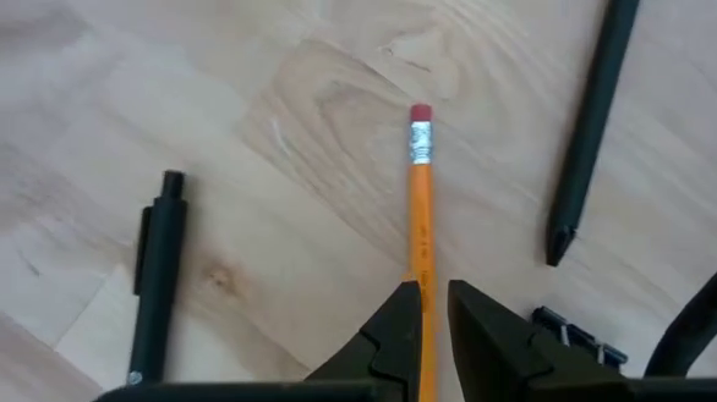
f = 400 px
<question>Along the direction of approach, how far does the black pen @ [594, 132] lie ahead of the tips, in centimetres?</question>
<answer>roughly 3.6 cm</answer>
<question>Lining up with the black pen @ [594, 132] — what's the left/right and up/down move for the gripper, in centimetres?</question>
<answer>5.5 cm right, 3.9 cm up</answer>
<question>how should u move the fingers to reach the orange pencil (side, height, depth)
Answer in centimetres.</question>
<answer>0.1 cm left, 0.2 cm up, 2.5 cm forward</answer>
